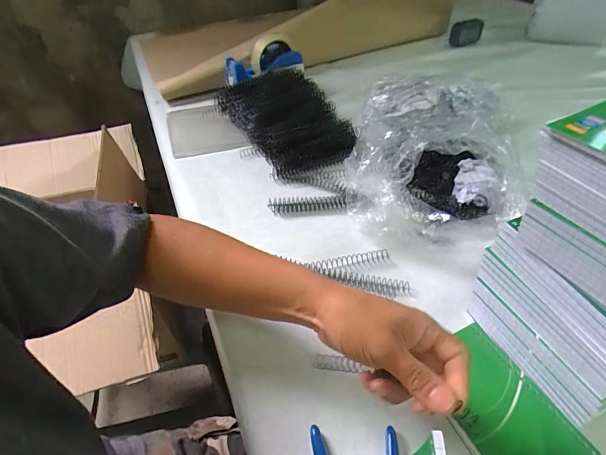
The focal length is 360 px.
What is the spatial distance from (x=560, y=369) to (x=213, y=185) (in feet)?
1.531

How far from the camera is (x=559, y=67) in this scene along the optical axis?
0.878 m

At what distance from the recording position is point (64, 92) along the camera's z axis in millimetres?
1079

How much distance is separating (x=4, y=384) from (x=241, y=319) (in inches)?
8.40

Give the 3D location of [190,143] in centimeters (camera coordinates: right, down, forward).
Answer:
(-21.4, -16.0, 69.1)

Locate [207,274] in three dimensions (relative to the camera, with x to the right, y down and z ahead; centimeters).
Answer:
(-8.2, 4.1, 31.2)

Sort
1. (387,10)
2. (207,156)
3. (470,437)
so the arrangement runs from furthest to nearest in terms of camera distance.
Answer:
(387,10) > (207,156) > (470,437)

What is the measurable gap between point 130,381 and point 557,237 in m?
0.560

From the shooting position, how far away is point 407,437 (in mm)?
308

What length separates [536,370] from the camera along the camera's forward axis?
1.041 ft

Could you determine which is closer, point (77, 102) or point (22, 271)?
point (22, 271)

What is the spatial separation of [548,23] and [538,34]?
0.097ft

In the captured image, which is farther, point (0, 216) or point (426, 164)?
point (426, 164)

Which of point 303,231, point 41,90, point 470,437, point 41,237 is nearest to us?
point 41,237

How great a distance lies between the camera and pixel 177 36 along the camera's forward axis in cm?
106.7

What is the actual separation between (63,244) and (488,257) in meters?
0.354

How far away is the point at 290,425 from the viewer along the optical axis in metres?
0.314

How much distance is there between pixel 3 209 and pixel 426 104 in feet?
1.833

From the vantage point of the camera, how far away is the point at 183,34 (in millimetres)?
1052

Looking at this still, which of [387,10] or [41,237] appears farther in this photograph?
[387,10]

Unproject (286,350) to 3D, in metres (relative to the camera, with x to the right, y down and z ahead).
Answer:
(-0.016, 0.124, 0.367)

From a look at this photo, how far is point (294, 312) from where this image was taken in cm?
29.9

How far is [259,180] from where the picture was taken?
556 mm
